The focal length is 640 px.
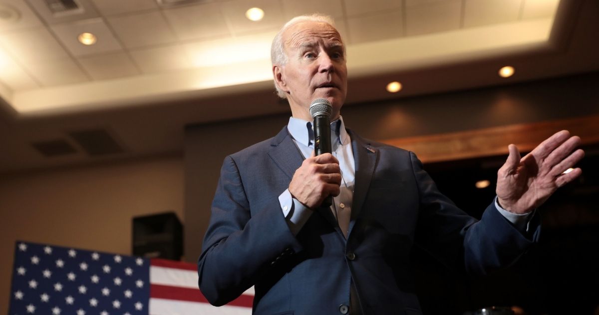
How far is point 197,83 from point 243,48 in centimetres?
52

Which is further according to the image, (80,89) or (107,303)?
(80,89)

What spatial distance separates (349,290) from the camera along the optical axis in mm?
1340

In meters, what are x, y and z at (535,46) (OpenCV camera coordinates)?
(1.95, -0.92, 5.29)

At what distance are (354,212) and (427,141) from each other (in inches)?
174

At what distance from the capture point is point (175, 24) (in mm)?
5137

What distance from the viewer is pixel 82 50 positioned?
5.40 meters

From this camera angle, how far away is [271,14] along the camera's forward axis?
5.08m

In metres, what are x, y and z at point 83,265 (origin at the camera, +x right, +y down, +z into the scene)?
(-1.36, 0.68, 4.01)

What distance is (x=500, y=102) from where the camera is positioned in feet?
19.2

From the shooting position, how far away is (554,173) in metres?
1.36

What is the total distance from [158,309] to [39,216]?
3.44 meters

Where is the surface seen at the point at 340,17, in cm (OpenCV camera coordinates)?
(33, -113, 519)

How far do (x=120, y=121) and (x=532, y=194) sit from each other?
5138 millimetres

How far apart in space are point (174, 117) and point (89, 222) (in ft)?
5.29

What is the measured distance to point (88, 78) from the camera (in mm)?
5820

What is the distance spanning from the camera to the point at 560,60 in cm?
552

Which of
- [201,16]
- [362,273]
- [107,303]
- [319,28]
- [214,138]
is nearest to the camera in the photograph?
[362,273]

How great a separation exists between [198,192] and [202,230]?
0.40 m

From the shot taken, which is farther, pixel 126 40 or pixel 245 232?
pixel 126 40

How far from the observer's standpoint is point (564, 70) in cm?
571

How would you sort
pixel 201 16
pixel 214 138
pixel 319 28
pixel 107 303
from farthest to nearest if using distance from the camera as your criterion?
pixel 214 138 > pixel 201 16 > pixel 107 303 > pixel 319 28
